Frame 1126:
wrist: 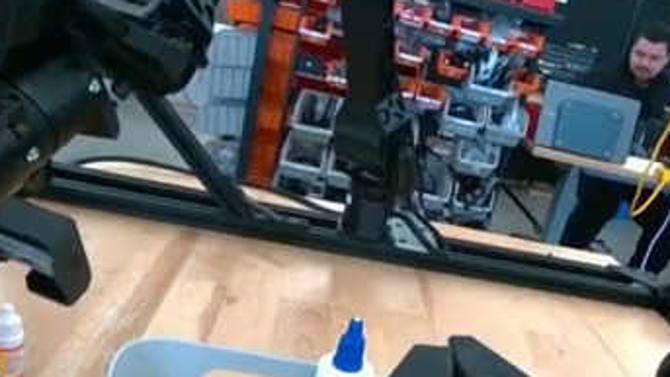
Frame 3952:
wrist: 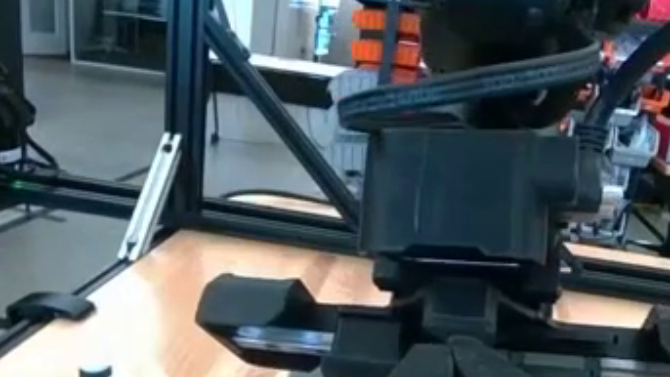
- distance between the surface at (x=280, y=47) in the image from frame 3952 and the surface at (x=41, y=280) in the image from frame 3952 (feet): 8.2
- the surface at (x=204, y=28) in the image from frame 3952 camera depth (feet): 2.2
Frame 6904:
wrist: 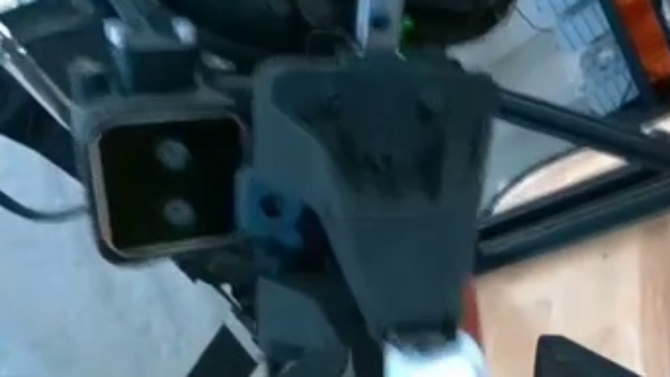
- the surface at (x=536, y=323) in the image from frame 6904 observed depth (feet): 1.5
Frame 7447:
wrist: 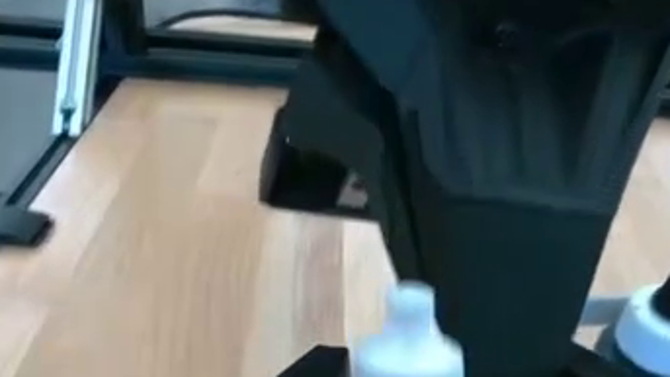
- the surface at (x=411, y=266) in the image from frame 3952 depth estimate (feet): 0.6
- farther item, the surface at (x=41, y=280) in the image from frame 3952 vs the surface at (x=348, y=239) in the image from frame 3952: surface at (x=41, y=280) in the image from frame 3952
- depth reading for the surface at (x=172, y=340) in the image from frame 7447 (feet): 1.0
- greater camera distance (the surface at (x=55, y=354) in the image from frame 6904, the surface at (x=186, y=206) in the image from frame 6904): surface at (x=55, y=354) in the image from frame 6904
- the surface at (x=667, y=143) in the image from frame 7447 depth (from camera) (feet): 1.7
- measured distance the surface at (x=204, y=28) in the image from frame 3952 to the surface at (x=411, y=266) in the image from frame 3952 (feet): 1.8
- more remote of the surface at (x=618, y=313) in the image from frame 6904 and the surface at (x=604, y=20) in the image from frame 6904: surface at (x=604, y=20) in the image from frame 6904
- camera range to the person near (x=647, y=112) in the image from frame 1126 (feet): 7.8
